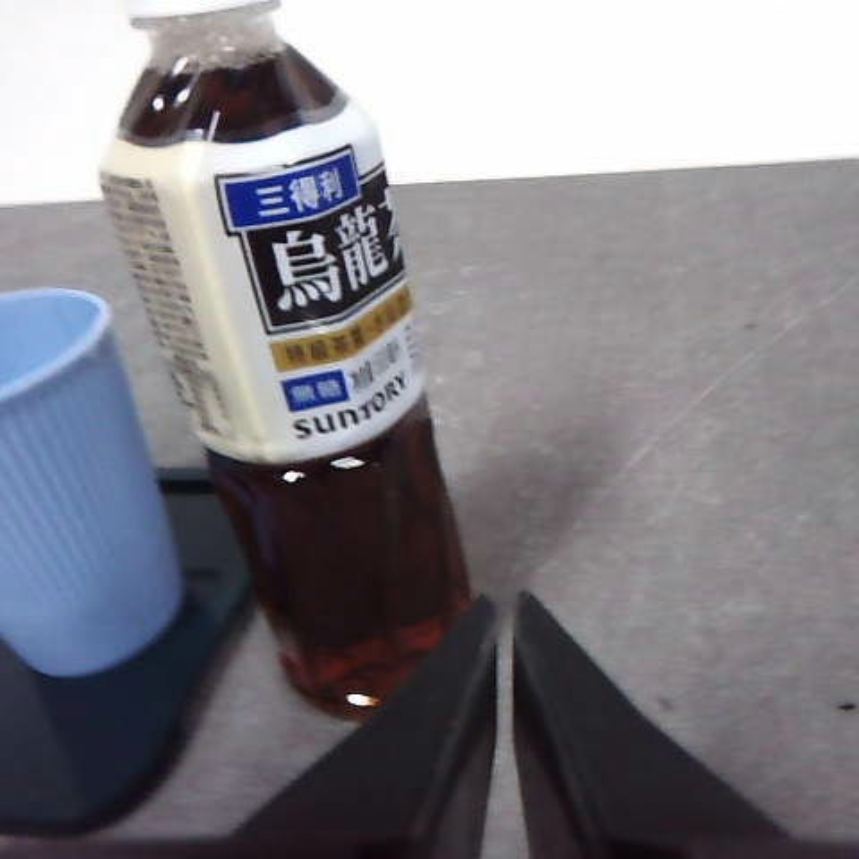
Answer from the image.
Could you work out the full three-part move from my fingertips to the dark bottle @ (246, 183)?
Left by 2.0 in / up by 2.3 in / forward by 2.3 in

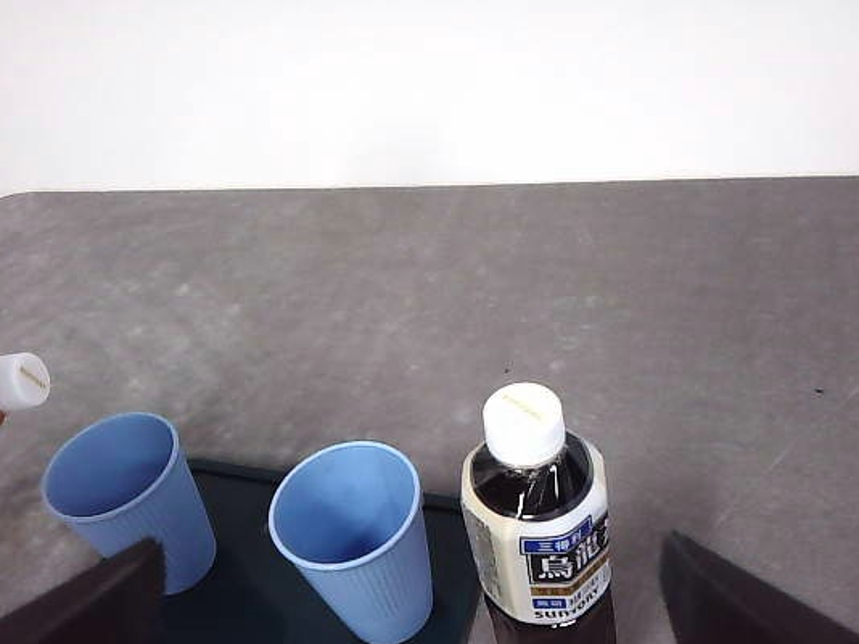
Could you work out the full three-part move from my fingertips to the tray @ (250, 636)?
Left by 4.0 in / down by 9.4 in / forward by 10.3 in

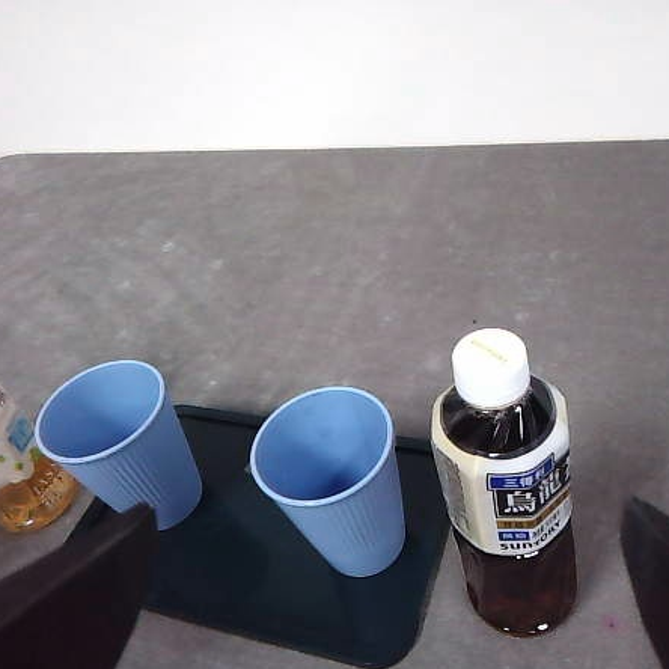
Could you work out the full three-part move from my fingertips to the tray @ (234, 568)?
Left by 4.1 in / down by 8.8 in / forward by 10.6 in

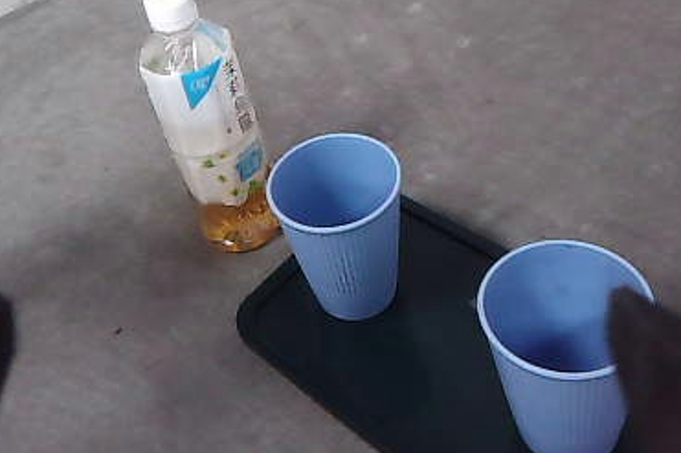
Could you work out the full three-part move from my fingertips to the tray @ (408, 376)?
Right by 2.4 in / down by 10.3 in / forward by 12.4 in

